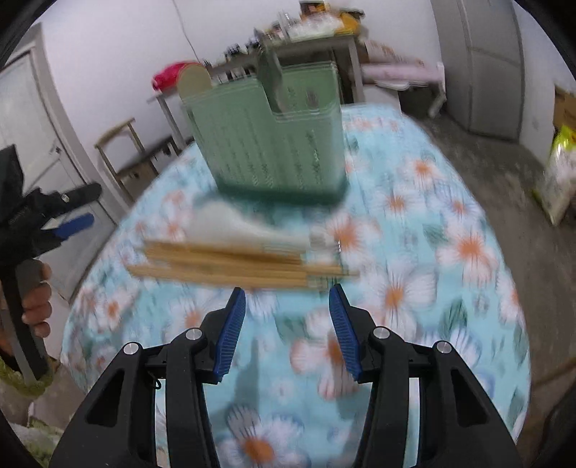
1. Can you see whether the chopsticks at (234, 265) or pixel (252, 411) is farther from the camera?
The chopsticks at (234, 265) is more distant.
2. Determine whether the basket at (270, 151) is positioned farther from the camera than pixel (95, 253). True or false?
False.
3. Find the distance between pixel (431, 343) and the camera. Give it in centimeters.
Maybe 10.9 centimeters.
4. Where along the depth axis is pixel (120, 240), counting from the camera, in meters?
Its depth is about 0.280 meters.
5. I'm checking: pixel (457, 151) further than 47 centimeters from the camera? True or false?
True.
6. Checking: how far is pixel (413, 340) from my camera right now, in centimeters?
I'd estimate 11.6 centimeters.
